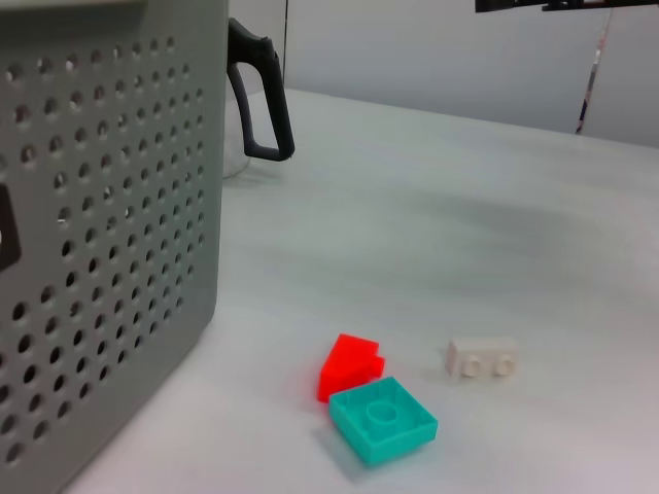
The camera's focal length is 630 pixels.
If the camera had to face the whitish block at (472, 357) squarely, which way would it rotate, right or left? Right
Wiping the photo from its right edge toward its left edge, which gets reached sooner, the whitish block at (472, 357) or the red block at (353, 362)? The whitish block
